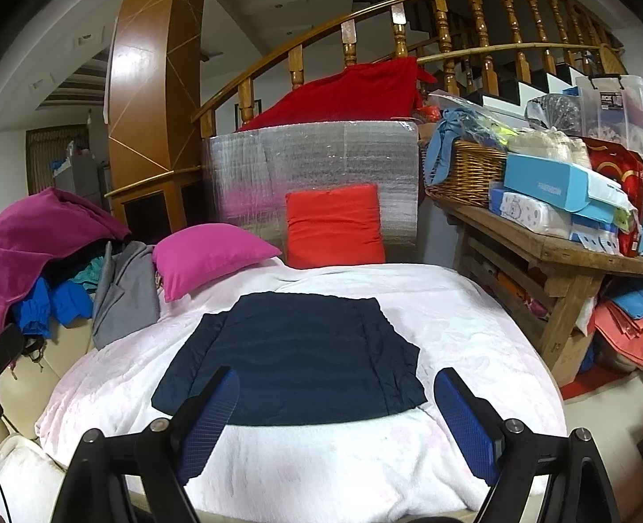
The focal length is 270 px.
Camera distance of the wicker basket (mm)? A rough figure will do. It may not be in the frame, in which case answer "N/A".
approximately 757 mm
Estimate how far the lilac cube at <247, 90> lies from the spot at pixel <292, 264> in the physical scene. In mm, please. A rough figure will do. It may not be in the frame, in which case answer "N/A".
N/A
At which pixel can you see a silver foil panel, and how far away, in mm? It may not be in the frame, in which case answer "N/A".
<312, 158>, 1167 mm
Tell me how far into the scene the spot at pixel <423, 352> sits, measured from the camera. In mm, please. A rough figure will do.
approximately 536 mm
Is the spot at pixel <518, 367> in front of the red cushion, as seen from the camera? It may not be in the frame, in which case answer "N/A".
yes
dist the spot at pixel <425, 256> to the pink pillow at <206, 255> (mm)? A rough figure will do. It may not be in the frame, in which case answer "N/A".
approximately 1031 mm
